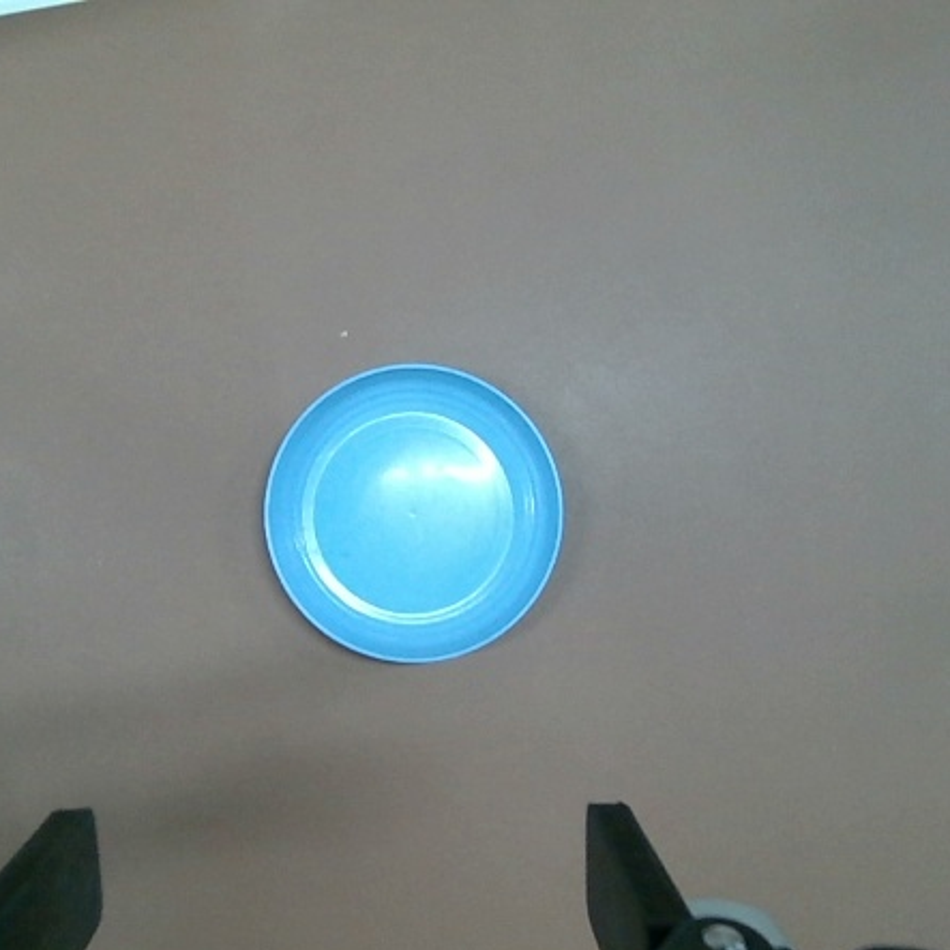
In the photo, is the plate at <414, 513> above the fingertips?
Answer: Yes.
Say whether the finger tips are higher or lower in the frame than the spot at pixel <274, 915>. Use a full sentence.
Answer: In the frame, the finger tips appear higher than the spot at pixel <274, 915>.
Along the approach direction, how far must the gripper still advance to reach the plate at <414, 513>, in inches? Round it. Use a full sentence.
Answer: Along where the gripper points, the separation between its tips and the plate at <414, 513> is 16in.
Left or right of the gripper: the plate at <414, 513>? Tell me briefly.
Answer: Measured against the claw, the plate at <414, 513> lies right.
